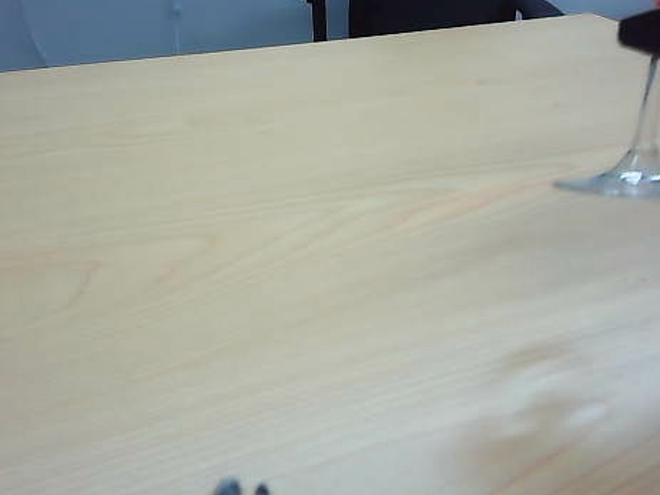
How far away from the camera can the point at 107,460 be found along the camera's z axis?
0.858ft

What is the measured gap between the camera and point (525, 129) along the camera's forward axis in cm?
57.4

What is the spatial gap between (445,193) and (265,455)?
0.261m

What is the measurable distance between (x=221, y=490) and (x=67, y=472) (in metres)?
0.062

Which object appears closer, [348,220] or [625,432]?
[625,432]

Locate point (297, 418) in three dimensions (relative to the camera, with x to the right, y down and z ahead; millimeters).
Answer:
(-14, 76, 285)

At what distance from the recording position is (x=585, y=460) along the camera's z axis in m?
0.275

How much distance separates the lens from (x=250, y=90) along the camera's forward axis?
0.625m

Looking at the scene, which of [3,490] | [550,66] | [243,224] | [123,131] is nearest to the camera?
[3,490]

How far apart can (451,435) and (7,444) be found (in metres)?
0.186

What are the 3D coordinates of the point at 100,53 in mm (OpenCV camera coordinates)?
(-635, -537, 1780)

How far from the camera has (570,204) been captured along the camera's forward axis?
1.517 ft

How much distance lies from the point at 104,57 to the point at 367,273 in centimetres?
164.2

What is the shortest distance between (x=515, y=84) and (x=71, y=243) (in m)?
0.473

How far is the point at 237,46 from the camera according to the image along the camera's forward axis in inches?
76.30

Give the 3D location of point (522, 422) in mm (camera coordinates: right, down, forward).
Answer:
(85, 78, 290)

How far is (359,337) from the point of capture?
332mm

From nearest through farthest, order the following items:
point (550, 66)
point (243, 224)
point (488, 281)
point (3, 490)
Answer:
point (3, 490) < point (488, 281) < point (243, 224) < point (550, 66)

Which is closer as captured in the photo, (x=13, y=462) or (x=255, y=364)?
(x=13, y=462)

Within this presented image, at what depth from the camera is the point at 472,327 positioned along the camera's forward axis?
0.343m

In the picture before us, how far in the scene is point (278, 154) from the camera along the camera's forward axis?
0.509 meters

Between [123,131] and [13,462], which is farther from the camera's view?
[123,131]

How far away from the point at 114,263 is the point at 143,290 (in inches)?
1.35
